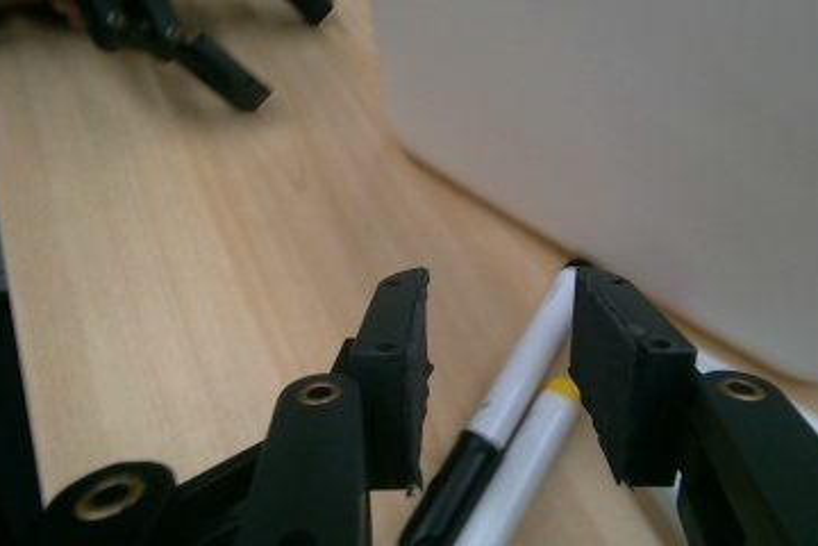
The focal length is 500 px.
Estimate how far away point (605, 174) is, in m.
0.17
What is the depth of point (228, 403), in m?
0.18
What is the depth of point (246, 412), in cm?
18.3
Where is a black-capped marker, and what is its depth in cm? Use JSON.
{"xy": [514, 376], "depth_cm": 18.5}
